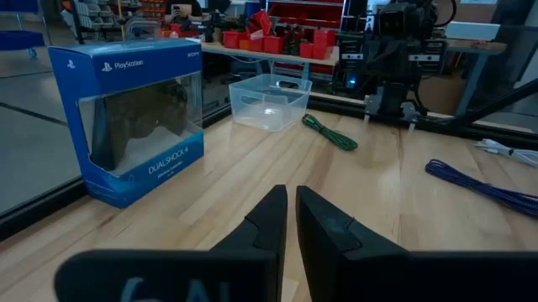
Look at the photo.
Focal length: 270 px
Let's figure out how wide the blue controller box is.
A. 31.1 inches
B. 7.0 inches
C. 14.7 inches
B.
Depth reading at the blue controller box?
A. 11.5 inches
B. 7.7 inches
A.
